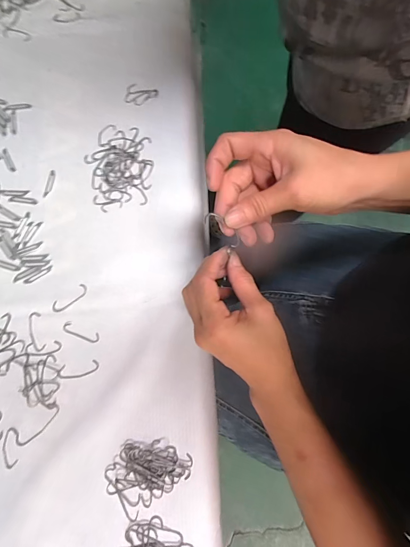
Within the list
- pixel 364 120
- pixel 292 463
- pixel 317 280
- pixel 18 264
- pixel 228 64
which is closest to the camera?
pixel 292 463

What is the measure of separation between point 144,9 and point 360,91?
0.994 ft

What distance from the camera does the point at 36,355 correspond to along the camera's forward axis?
32.8cm

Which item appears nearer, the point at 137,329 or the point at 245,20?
the point at 137,329

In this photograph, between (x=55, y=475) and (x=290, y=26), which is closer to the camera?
(x=55, y=475)

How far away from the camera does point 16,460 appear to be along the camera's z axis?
30.5 centimetres

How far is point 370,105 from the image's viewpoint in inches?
15.98

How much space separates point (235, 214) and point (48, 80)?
33.3cm

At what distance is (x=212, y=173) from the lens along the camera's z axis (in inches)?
9.43

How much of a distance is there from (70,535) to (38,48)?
54.9cm

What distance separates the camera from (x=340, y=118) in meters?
0.44

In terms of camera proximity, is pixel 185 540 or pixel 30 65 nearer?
pixel 185 540

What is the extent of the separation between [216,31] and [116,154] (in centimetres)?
148.2

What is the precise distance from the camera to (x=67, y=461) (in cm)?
30.4

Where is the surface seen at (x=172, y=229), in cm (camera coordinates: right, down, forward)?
(-3.7, -4.9, 35.4)

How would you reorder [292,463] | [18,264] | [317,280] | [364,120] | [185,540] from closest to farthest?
[292,463] → [185,540] → [18,264] → [317,280] → [364,120]

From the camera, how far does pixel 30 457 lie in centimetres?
30.6

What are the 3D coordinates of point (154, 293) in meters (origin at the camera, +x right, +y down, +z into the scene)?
(-0.055, 0.022, 0.341)

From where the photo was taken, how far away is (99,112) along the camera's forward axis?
387 millimetres

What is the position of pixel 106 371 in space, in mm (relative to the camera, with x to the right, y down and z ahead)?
(-102, 101, 325)

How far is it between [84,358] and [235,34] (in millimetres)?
1668

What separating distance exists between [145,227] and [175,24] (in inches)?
11.23

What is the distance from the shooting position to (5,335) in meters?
0.33
